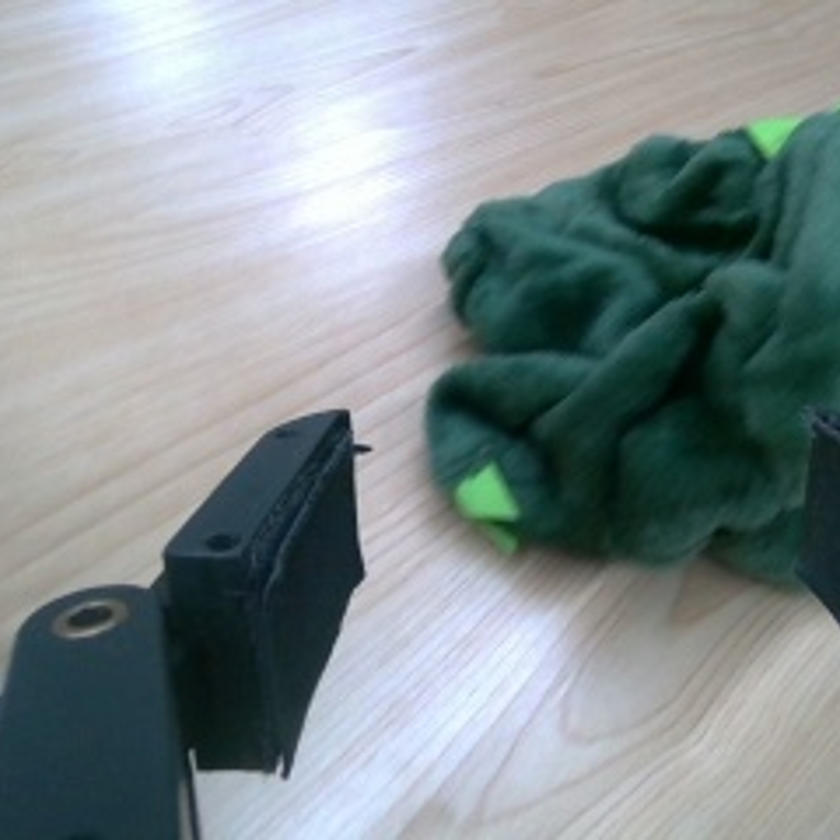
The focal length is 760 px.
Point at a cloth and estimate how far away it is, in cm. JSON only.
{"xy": [712, 358], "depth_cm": 17.5}
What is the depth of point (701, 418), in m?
0.181
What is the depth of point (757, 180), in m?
0.202
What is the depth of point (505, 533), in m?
0.209
